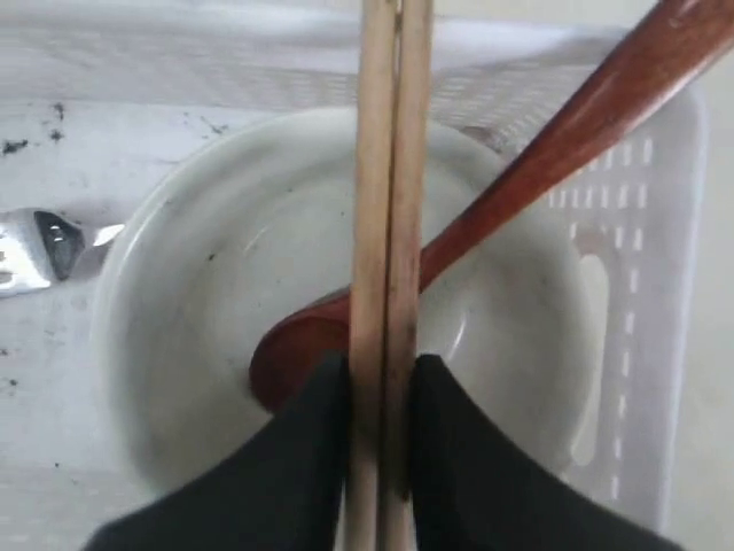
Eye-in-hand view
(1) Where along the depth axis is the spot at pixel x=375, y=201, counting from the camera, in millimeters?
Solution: 104 mm
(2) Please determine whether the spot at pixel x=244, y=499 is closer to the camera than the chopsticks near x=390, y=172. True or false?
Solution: true
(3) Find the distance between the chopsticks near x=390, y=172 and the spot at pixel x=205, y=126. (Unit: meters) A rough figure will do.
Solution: 0.11 m
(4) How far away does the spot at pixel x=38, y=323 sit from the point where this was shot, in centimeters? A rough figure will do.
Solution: 20 cm
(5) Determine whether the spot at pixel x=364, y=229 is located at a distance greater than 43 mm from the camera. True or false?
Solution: true
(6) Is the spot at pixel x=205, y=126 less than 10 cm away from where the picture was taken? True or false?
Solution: false
